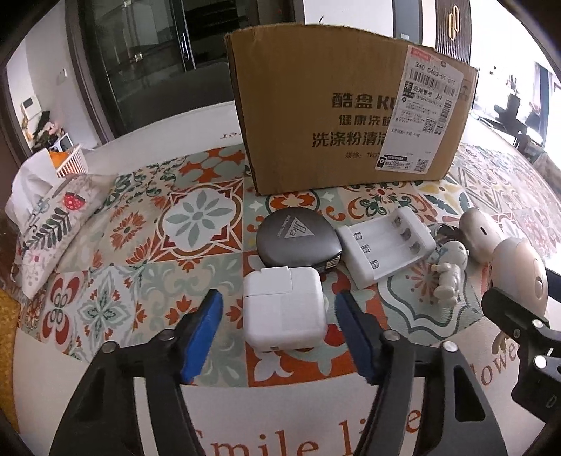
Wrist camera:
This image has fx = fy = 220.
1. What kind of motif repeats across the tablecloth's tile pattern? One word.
Floral
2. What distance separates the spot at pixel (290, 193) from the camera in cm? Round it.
Around 21cm
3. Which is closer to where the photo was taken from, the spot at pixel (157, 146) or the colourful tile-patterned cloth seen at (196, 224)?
The colourful tile-patterned cloth seen at (196, 224)
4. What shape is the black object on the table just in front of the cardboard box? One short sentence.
It's round, like a flattened disc.
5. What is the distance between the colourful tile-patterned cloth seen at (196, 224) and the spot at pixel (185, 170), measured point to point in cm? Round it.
Around 12cm
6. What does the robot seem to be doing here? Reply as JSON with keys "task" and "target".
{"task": "reaching to grasp an object on the table", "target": "white rounded-square object between the gripper fingers"}
